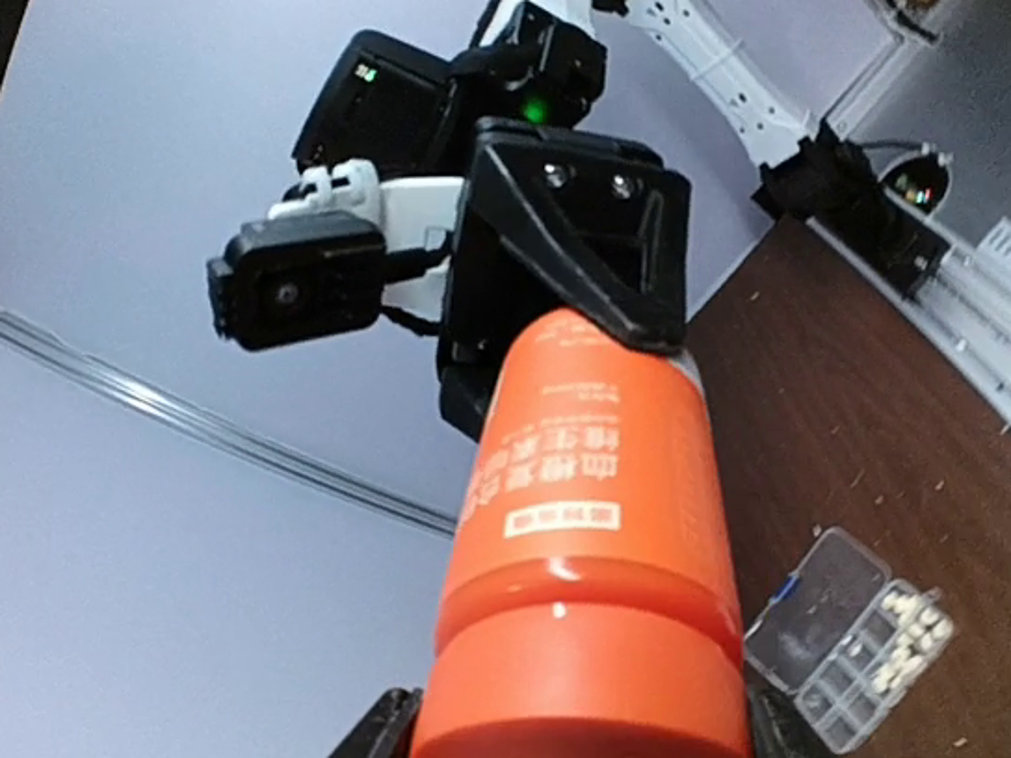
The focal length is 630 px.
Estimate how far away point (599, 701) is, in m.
0.07
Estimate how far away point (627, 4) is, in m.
0.45
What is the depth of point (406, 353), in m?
0.84
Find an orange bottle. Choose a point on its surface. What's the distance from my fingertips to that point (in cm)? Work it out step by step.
Where the fingertips would meet: pixel (581, 725), depth ≈ 9.3 cm
Orange bottle: pixel (584, 706), depth ≈ 7.0 cm
Forward = object depth - fingertip depth = 7.0 - 9.3 = -2.3 cm
Right of the fingertips ≈ 0.0 cm
Down from the fingertips ≈ -1.6 cm
Straight-line distance = √(forward² + right² + down²) = √((-2.3)² + 0.0² + (-1.6)²) = 2.8 cm
